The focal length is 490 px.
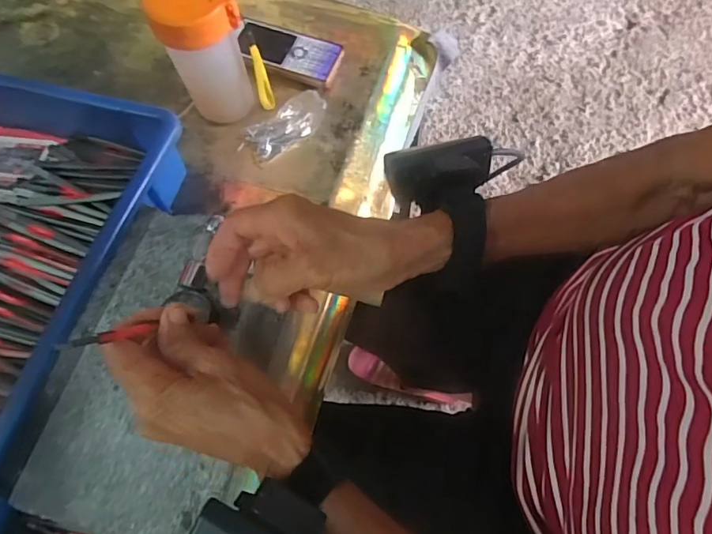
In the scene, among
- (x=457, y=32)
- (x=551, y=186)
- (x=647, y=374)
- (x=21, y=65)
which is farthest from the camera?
(x=457, y=32)

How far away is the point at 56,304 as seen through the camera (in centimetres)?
40.1

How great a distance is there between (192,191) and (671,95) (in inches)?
47.15

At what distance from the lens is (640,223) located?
0.310 metres

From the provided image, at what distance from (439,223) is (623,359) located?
125 mm

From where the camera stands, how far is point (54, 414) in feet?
1.119

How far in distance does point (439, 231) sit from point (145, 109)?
294mm

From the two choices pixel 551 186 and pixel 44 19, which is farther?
pixel 44 19

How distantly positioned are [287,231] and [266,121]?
26.5cm

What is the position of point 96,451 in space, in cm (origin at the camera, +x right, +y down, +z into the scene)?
(-17.2, 12.3, 33.2)

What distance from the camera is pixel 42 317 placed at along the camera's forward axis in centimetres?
39.7

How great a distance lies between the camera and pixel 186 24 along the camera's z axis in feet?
1.282

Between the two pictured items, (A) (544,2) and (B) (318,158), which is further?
(A) (544,2)

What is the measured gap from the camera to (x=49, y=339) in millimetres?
373

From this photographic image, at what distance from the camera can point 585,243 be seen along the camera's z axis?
0.321 meters

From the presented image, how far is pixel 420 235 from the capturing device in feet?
0.927

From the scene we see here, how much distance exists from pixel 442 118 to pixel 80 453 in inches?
41.30

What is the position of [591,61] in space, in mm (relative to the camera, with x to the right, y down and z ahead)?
(601, -525, 1224)

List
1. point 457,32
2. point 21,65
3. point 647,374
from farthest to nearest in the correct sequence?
point 457,32 > point 21,65 > point 647,374

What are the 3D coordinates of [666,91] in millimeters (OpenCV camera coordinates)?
(758, -429, 1165)

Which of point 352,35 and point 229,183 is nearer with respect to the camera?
point 229,183

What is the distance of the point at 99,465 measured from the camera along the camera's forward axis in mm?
329

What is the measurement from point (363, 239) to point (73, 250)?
27.6 centimetres
